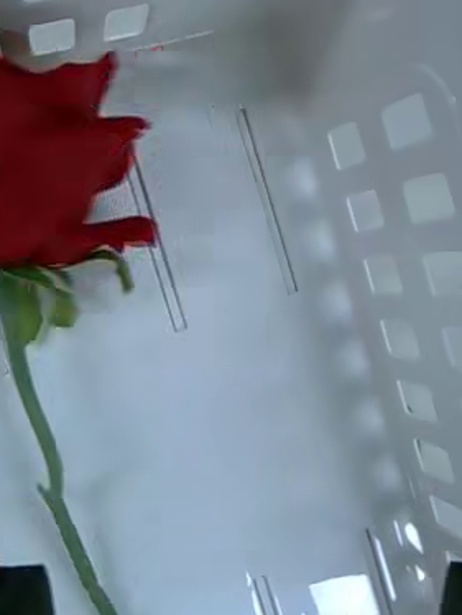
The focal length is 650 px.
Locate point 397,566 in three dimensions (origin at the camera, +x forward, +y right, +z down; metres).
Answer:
(0.275, 0.069, 0.107)

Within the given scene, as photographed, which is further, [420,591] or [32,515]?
[420,591]

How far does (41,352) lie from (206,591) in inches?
4.38

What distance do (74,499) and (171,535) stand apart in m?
0.039

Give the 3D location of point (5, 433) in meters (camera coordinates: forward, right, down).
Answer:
(0.231, -0.080, 0.044)

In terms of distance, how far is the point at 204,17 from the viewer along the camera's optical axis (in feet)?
0.724

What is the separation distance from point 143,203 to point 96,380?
67mm

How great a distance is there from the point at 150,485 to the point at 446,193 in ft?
0.486

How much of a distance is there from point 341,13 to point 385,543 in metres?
0.207

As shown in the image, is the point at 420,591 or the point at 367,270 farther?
the point at 420,591

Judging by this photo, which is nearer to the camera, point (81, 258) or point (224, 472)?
point (81, 258)

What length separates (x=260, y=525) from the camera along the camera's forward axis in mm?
258

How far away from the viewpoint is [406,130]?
0.200 m

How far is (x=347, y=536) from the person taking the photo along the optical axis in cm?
26.9

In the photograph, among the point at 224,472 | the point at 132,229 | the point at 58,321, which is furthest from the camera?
the point at 224,472

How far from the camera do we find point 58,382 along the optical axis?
0.234 m

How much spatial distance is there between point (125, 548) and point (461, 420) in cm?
13.0

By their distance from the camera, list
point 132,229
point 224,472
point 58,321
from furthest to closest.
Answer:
point 224,472
point 58,321
point 132,229

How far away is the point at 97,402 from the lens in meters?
0.238

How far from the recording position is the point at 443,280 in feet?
0.687

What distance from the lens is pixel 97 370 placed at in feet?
0.779

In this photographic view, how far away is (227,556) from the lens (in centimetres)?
25.5

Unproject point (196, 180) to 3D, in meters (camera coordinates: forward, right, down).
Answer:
(0.243, -0.013, -0.048)
